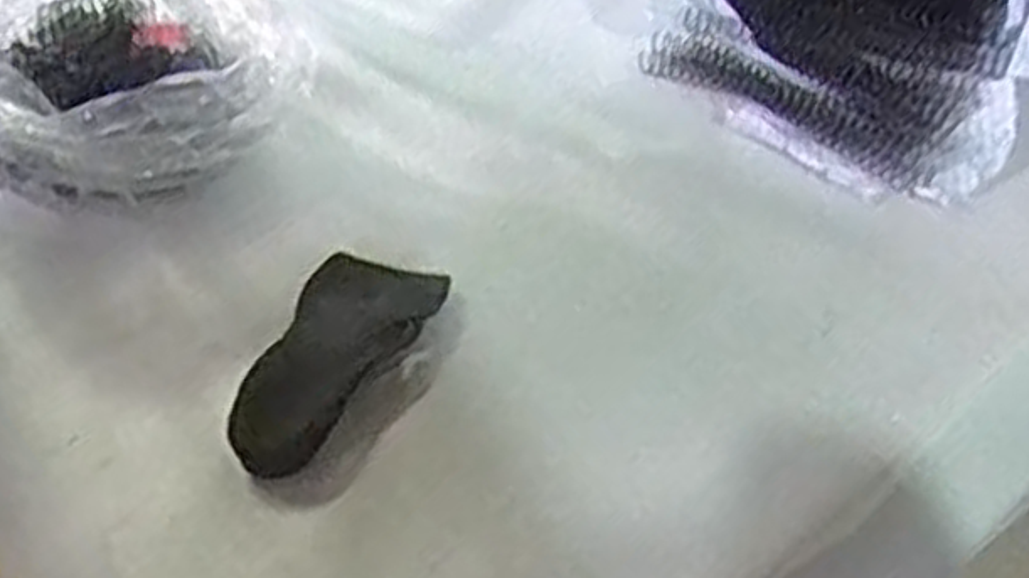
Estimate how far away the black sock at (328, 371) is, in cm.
50.7
